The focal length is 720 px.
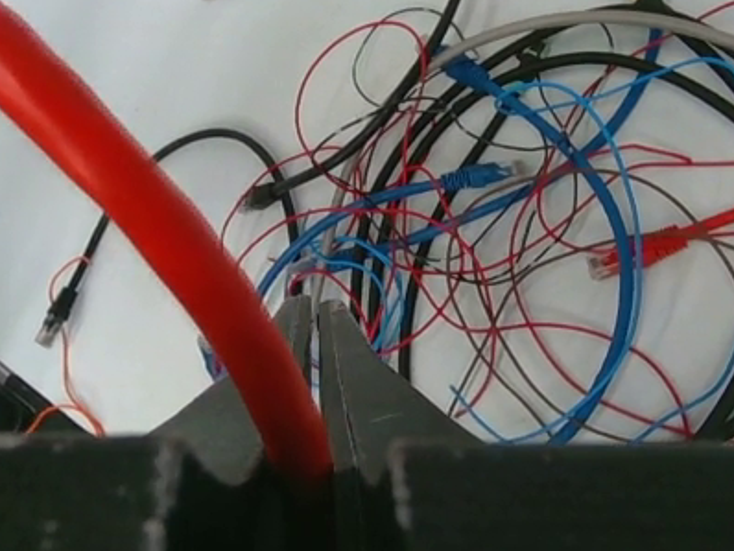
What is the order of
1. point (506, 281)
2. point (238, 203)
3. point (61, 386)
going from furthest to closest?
point (61, 386)
point (238, 203)
point (506, 281)

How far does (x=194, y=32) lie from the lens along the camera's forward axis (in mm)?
513

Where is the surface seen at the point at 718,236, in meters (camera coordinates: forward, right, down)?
(0.333, 0.158, -0.018)

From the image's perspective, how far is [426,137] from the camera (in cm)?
39.9

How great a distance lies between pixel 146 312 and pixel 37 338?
0.294ft

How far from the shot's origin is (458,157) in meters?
0.40

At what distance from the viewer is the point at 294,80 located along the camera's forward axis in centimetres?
46.1

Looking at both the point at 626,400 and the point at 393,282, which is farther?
the point at 393,282

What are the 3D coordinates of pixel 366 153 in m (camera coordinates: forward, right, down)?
(0.417, -0.001, -0.071)

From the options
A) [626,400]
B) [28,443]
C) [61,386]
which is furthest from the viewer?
[61,386]

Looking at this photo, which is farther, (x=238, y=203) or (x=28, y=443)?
(x=238, y=203)

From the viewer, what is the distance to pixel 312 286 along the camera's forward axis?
40.8cm

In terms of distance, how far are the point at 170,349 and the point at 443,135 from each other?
21.6 centimetres

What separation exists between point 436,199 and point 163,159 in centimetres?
21.2

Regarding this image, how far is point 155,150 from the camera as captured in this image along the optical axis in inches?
19.81

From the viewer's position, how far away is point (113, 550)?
0.103 feet

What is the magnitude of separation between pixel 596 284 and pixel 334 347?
266 mm

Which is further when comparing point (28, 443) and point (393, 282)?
point (393, 282)

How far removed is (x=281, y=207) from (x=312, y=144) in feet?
0.14

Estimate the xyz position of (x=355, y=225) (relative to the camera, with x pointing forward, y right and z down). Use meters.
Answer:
(0.409, -0.007, -0.029)

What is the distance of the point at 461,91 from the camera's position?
39.0 cm

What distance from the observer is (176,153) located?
493 mm

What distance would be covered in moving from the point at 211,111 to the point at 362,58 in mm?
117
